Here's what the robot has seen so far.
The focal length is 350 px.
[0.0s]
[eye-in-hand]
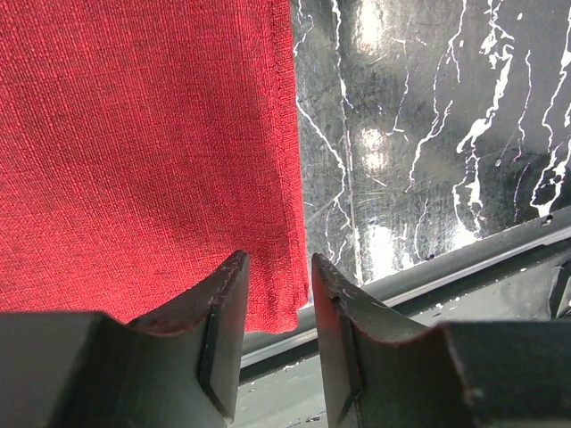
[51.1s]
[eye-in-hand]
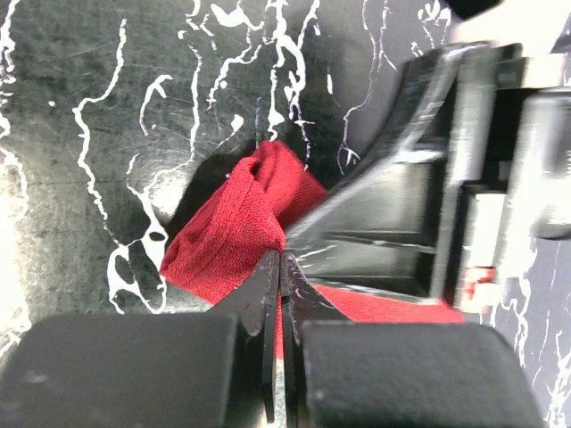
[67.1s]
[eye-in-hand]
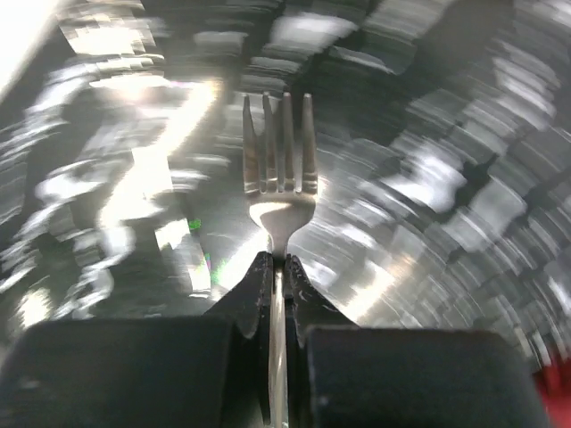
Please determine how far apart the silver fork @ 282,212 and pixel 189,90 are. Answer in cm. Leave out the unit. 12.5
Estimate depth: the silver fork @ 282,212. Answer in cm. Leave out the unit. 13.3
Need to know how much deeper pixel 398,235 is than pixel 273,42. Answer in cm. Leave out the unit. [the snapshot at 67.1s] 4.7
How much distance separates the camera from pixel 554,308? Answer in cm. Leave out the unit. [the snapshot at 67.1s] 28.6
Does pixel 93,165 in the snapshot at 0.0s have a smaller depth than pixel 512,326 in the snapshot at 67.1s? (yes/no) yes
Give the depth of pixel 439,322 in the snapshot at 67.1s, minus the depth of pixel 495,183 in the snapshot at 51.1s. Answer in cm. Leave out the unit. 15.7
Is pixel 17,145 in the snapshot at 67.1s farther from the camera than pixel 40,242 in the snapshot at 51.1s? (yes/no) yes
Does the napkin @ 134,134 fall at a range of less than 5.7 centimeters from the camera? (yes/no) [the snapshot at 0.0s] no
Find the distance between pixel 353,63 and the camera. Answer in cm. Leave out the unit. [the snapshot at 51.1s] 19.7
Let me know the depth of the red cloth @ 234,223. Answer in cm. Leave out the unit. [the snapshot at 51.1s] 14.2
